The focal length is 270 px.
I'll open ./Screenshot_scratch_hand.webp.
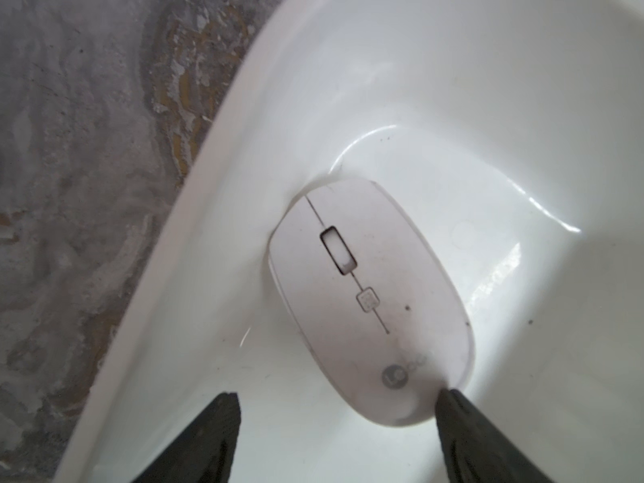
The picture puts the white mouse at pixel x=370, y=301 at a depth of 92mm.
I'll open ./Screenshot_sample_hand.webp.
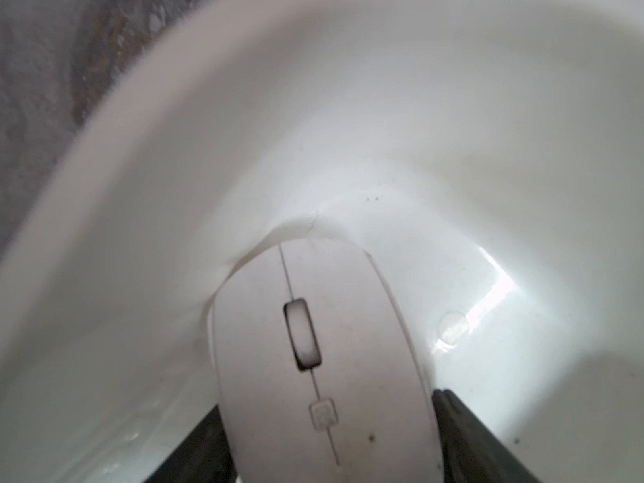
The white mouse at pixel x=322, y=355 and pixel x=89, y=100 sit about 104mm from each other.
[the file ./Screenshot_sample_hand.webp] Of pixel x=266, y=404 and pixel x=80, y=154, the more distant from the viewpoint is pixel x=80, y=154.
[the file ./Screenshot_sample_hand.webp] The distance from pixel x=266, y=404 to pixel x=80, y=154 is 93mm.
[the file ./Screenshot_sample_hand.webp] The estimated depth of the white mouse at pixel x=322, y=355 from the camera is 73mm.
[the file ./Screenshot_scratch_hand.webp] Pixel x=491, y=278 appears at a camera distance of 114mm.
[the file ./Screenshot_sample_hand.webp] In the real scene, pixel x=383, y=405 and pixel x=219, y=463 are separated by 46mm, point to point.
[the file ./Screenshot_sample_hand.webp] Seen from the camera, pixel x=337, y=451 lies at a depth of 68mm.
